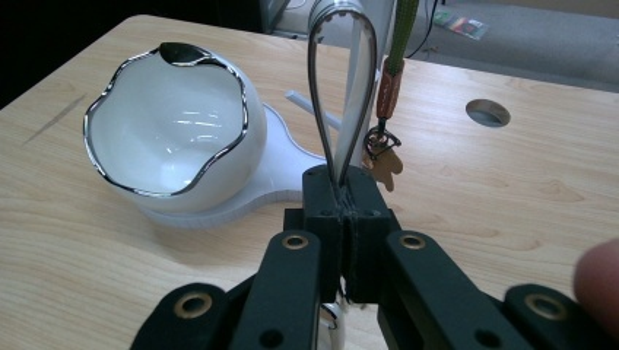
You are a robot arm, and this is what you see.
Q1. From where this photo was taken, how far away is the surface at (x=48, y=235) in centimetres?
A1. 27.3 centimetres

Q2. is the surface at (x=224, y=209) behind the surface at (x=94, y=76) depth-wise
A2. no

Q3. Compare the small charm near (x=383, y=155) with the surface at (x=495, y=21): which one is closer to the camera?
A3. the small charm near (x=383, y=155)

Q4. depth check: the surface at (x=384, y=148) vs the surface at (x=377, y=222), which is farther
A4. the surface at (x=384, y=148)

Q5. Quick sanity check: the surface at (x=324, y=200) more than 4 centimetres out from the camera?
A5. yes

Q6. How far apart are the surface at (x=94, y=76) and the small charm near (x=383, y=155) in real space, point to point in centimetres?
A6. 39.7 centimetres

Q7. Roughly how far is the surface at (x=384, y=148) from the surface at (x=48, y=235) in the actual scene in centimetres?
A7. 29.4 centimetres

